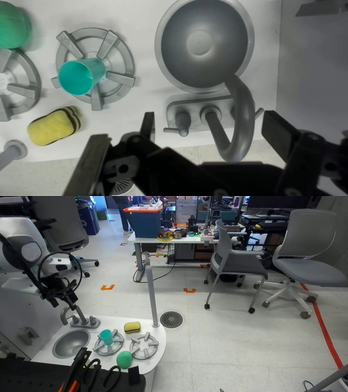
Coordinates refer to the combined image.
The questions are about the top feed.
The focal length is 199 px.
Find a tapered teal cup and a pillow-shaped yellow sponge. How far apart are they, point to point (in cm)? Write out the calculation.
Tapered teal cup: at (95, 69), depth ≈ 30.1 cm
Pillow-shaped yellow sponge: at (51, 126), depth ≈ 34.2 cm
Gap in the image plane ≈ 12.9 cm
Depth gap = 34.2 − 30.1 = 4.1 cm
Distance = √(gap in the image plane² + depth gap²) = √(12.9² + 4.1²) = 13.5 cm
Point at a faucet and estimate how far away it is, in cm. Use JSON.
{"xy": [244, 123], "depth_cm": 18.3}
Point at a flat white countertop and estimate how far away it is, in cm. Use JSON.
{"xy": [146, 54], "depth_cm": 34.4}
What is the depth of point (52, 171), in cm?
100.8
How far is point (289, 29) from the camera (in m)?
0.299
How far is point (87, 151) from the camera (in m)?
0.103
